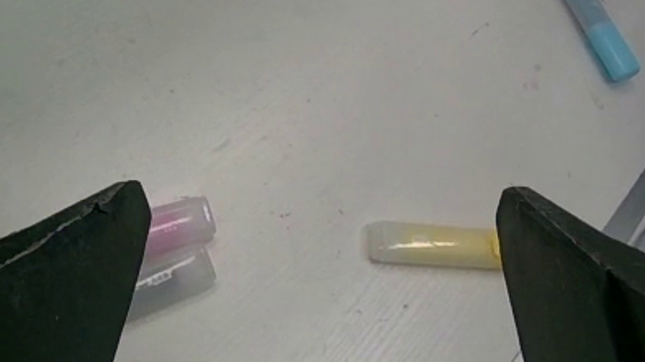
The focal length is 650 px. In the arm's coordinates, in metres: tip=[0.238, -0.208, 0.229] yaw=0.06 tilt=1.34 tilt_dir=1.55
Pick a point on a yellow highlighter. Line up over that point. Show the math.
Yellow highlighter: at (393, 243)
Spot straight below the gripper: (206, 325)
Offset right in the picture ~ 0.101 m
Offset up in the picture ~ 0.049 m
Picture right, in the arm's axes = (cos(yaw), sin(yaw)) = (cos(0.06), sin(0.06)) = (0.998, 0.060)
Picture up, in the arm's axes = (-sin(yaw), cos(yaw)) = (-0.060, 0.998)
Move = offset right * picture right + offset up * picture up = 0.101 * (0.998, 0.060) + 0.049 * (-0.060, 0.998) = (0.098, 0.055) m
Goal = tip + move = (0.238, -0.208) + (0.098, 0.055) = (0.336, -0.153) m
Distance to move = sqrt(0.098**2 + 0.055**2) = 0.112 m
Lined up to begin with (within 0.02 m)? 0.112 >= 0.02, so no
